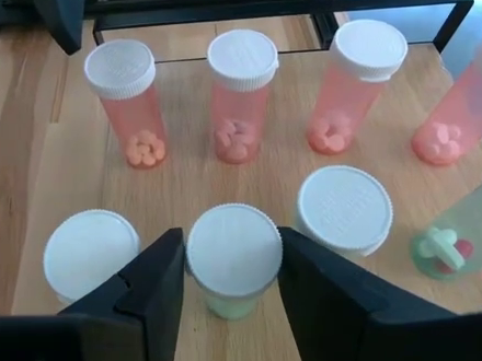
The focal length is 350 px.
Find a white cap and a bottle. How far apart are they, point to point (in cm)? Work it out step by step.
White cap: pixel (241, 55), depth ≈ 13.1 cm
Bottle: pixel (370, 45), depth ≈ 13.2 cm
Gap across the image ≈ 4.9 cm
Depth gap = 13.2 - 13.1 = 0.1 cm
Total distance = √(gap across the image² + depth gap²) = √(4.9² + 0.1²) = 4.9 cm
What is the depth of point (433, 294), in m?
0.145
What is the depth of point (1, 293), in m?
0.299
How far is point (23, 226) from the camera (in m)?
0.328
